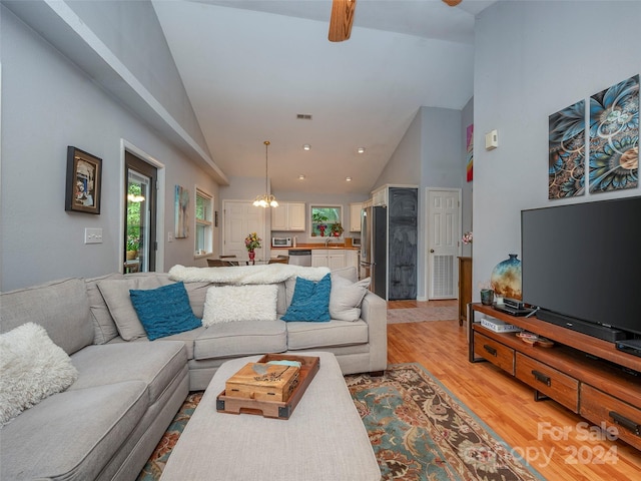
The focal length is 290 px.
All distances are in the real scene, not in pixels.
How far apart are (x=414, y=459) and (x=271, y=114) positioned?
5.03 meters

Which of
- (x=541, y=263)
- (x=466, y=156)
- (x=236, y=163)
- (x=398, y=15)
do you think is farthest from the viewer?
(x=236, y=163)

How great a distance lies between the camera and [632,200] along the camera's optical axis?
63.4 inches

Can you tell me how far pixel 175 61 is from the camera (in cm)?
395

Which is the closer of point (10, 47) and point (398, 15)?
point (10, 47)

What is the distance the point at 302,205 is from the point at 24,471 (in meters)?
6.89

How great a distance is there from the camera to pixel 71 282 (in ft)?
5.92

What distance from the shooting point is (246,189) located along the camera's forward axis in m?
7.11

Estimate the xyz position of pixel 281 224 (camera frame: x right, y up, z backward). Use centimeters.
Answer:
(-99, 40, -742)

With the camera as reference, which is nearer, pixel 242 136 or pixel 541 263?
pixel 541 263

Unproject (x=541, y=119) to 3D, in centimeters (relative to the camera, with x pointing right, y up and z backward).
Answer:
(189, 103, -246)

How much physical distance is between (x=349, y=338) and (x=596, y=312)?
5.21 ft

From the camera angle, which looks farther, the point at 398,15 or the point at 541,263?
the point at 398,15

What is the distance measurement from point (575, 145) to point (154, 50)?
13.8ft

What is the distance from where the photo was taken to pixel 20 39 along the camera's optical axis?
173cm

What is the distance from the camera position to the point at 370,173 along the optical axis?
6.96m

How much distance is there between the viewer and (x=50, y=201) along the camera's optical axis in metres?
1.99

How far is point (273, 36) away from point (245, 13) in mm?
414

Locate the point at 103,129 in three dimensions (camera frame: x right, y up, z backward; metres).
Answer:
(-1.91, 0.98, -2.54)

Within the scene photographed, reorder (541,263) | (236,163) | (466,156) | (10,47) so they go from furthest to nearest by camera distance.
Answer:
(236,163) → (466,156) → (541,263) → (10,47)

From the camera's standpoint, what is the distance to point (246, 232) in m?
7.02

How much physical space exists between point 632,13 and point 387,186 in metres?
3.59

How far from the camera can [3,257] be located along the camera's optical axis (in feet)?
5.48
